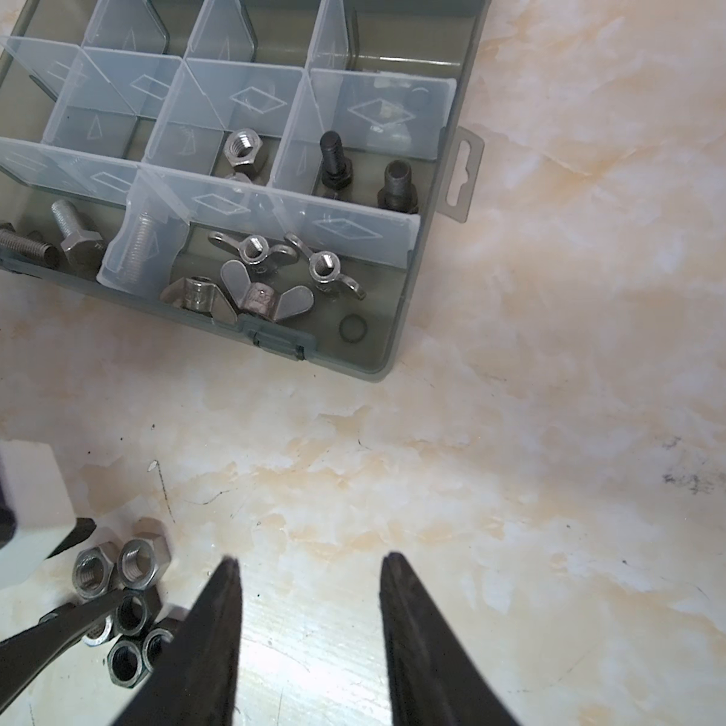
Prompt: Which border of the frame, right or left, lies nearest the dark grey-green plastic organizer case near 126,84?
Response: left

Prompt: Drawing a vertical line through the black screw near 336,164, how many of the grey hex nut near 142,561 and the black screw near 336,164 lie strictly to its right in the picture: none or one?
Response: none

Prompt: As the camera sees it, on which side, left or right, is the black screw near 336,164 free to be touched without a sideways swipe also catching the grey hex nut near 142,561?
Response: right

